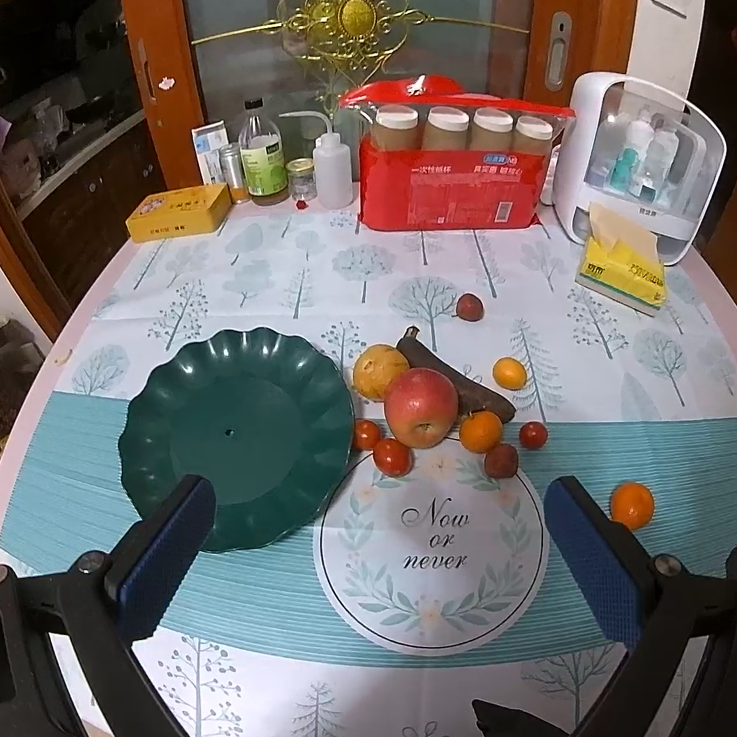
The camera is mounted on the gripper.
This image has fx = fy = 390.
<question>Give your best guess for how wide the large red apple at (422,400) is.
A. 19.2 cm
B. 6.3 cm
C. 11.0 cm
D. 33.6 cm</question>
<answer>B</answer>
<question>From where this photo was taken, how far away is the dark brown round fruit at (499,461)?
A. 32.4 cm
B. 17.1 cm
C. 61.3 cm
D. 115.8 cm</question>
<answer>A</answer>
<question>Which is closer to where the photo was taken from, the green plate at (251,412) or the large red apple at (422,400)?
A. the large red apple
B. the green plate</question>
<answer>A</answer>
